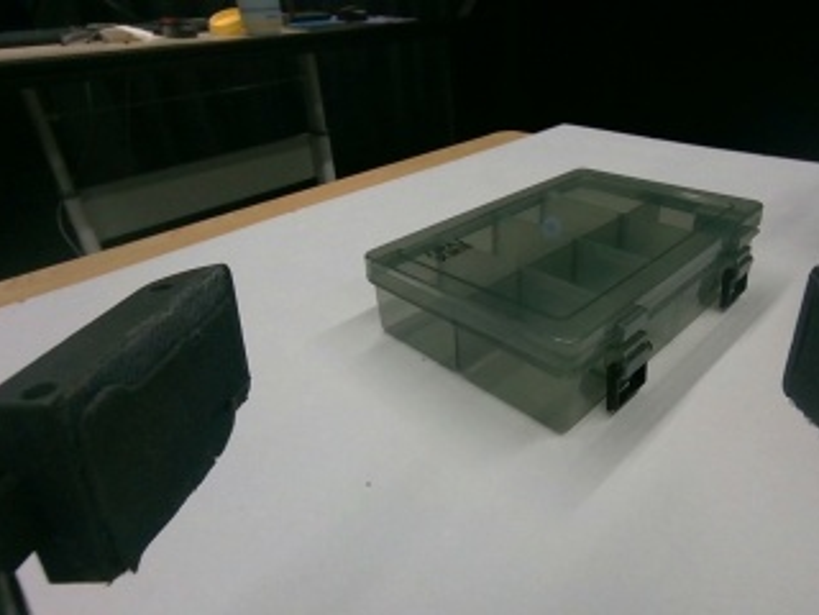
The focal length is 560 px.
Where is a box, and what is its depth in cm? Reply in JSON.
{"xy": [538, 290], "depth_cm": 27.4}
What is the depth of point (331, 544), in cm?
19.5
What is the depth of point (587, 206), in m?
0.357
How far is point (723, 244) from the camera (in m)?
0.296
